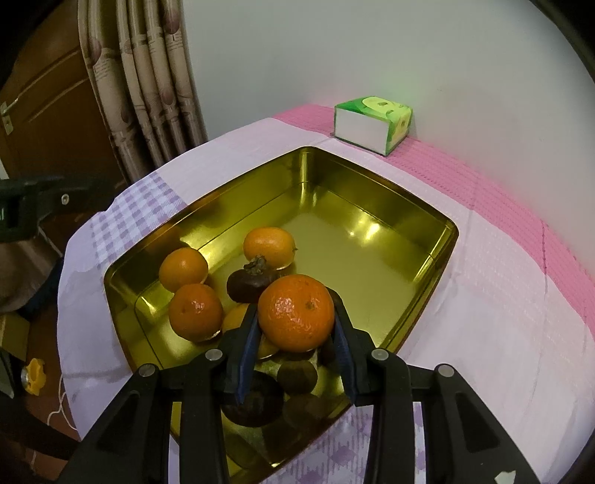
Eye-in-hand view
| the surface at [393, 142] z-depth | 30.2 cm |
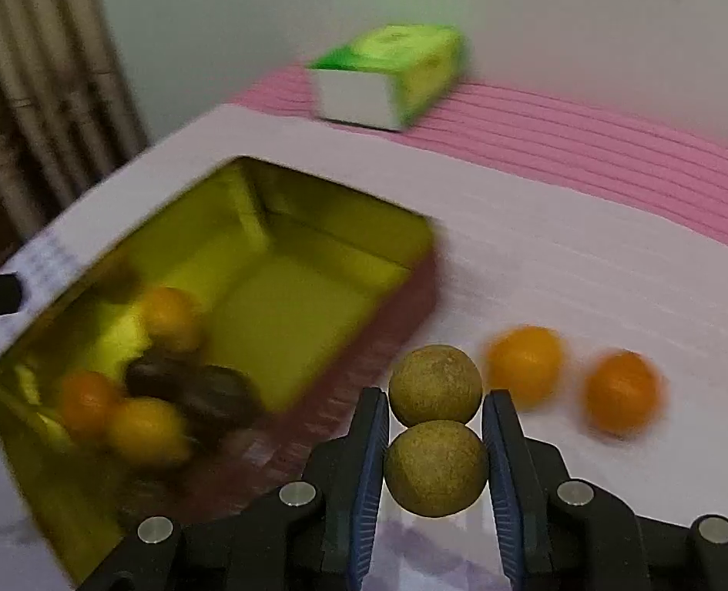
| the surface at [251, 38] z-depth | 62.5 cm |
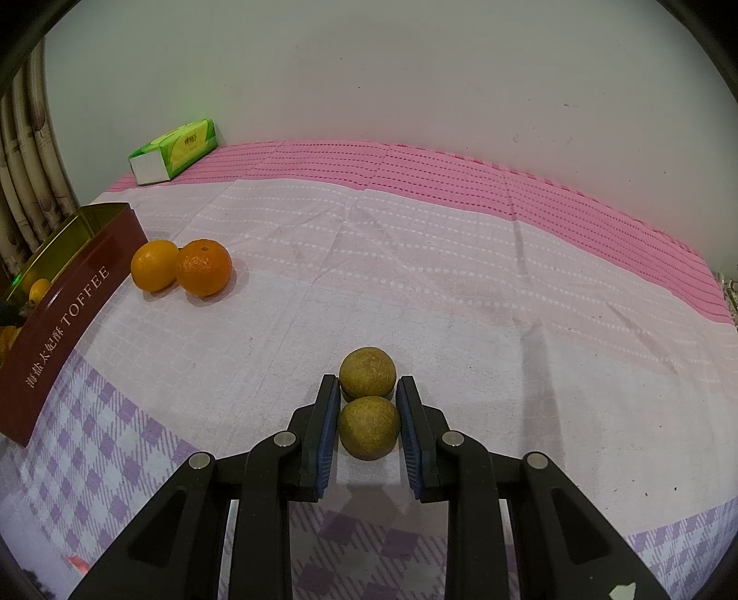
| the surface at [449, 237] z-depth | 21.1 cm |
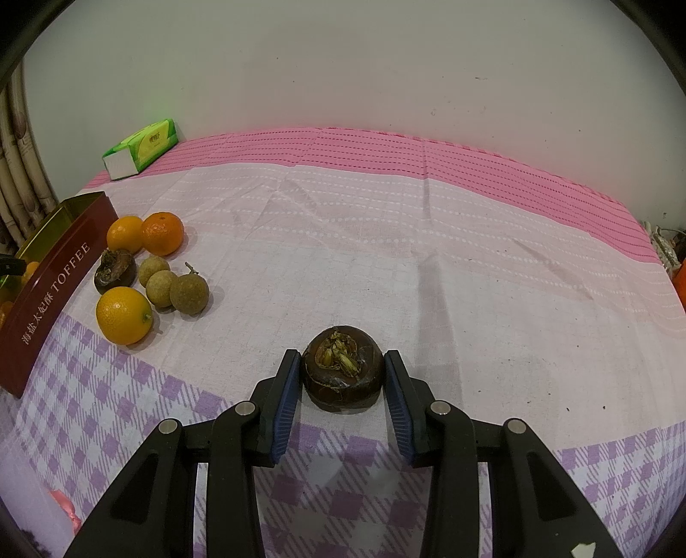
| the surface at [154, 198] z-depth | 25.3 cm |
